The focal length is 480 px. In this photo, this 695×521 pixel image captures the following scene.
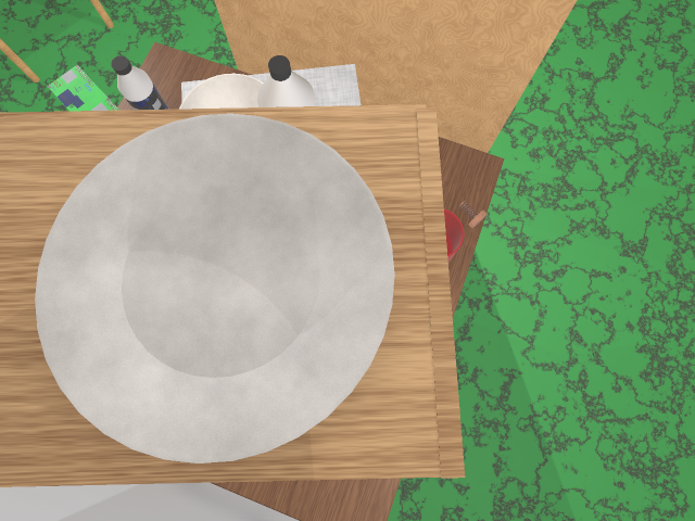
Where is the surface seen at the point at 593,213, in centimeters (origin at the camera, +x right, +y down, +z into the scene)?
(93.0, -17.9, 181.7)

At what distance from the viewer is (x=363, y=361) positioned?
312 mm

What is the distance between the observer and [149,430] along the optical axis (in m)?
0.303

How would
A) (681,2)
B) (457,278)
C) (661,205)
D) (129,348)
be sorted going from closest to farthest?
1. (129,348)
2. (457,278)
3. (661,205)
4. (681,2)

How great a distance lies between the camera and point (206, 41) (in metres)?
2.020

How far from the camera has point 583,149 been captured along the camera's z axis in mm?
1887

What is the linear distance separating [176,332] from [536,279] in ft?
5.360

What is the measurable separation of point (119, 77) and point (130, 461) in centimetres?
73.8

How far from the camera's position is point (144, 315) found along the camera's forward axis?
334 millimetres

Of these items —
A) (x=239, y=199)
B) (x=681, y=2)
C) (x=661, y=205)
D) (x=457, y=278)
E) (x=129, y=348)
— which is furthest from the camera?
(x=681, y=2)

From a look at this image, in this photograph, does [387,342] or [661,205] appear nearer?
[387,342]

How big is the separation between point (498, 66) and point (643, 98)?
1.243 m

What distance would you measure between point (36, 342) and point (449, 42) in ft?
3.315

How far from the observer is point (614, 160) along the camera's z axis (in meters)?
1.875

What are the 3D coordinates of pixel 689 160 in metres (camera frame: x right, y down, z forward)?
(1.332, -0.392, 1.874)

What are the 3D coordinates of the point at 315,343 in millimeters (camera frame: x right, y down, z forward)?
(-22, 56, 324)

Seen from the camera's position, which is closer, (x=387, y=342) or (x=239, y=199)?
(x=387, y=342)

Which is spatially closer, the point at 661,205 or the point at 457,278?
the point at 457,278

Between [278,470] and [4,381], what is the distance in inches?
7.71

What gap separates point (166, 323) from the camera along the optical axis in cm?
33.2

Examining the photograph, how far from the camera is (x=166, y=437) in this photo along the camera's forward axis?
0.302 meters

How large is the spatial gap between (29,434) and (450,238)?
737mm

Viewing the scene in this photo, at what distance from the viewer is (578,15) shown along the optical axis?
2052mm
